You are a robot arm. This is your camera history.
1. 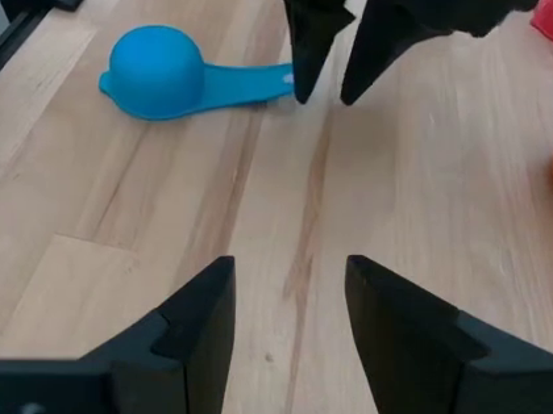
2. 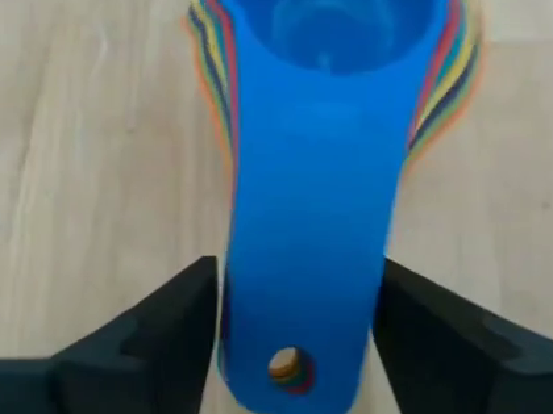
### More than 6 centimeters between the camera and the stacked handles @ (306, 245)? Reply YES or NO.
YES

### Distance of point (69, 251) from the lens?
15.9 centimeters

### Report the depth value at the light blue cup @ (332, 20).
9.7 centimeters

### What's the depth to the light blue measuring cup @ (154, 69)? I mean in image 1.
25.2 centimeters

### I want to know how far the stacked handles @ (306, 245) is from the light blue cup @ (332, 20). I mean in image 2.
5.2 centimeters

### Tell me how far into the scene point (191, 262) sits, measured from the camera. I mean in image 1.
22.5 centimeters

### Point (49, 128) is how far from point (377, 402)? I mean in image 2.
16.5 centimeters

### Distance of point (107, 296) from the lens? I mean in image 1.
20.8 centimeters

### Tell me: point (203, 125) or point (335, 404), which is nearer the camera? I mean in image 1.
point (335, 404)

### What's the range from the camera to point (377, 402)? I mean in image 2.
14.3 centimeters

